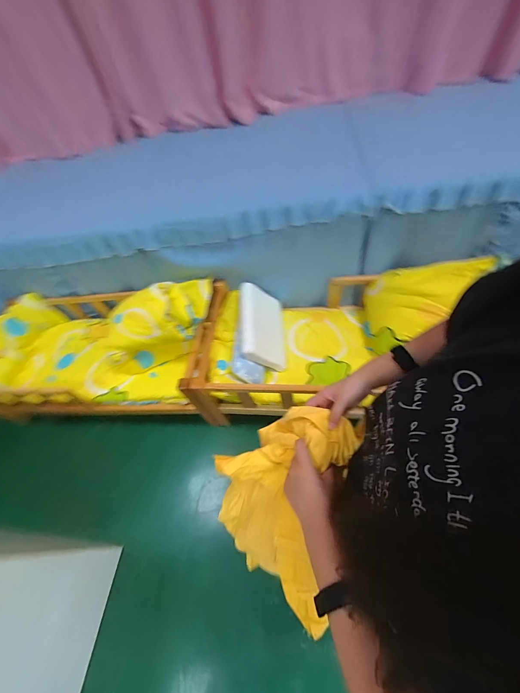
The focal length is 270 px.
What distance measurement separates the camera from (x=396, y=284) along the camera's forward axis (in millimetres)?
1225

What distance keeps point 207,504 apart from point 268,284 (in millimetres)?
1230

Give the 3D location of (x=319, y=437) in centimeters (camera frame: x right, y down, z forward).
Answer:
(10.5, 16.1, 48.5)

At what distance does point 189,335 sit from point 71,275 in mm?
838

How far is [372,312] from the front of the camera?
4.192ft

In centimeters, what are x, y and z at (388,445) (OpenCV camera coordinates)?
(13.6, 10.4, 28.9)

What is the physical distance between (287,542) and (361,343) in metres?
1.061

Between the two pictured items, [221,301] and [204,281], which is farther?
[221,301]

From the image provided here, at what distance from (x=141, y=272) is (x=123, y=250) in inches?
7.15

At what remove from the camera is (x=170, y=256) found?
4.526 ft

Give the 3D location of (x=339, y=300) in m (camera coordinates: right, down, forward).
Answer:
(0.453, -0.267, 1.560)

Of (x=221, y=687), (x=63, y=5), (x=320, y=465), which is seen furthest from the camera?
(x=63, y=5)

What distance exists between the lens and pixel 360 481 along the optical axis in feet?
1.510

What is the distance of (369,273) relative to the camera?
1.441 metres

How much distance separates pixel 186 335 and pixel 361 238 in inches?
36.20

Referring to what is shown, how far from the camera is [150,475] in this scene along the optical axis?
1.530 m

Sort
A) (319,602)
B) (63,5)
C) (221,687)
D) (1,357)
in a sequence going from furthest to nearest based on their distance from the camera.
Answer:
(1,357), (63,5), (221,687), (319,602)

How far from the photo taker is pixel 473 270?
3.455ft

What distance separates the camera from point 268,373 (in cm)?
135.9

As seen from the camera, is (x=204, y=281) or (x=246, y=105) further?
(x=246, y=105)

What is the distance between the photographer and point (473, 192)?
40.92 inches

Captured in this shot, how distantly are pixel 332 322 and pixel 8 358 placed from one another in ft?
6.390
